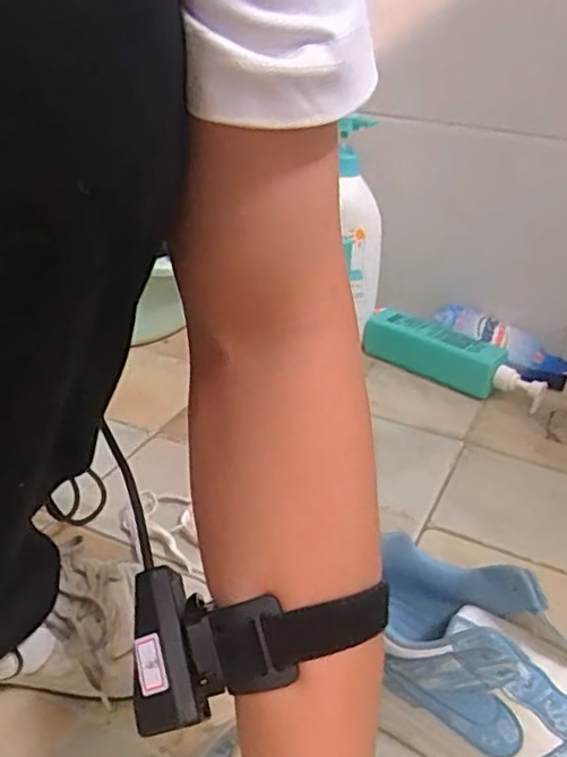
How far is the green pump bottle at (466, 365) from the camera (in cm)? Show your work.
Endpoints: (365, 326), (543, 397)
Actual span ≈ 23.7 cm
Apparent span = √((543 − 365)² + (397 − 326)²) = 192 px
Focal length ≈ 690 px
Depth = focal length × actual span ÷ apparent span = 690 × 23.7 ÷ 192 = 85.2 cm
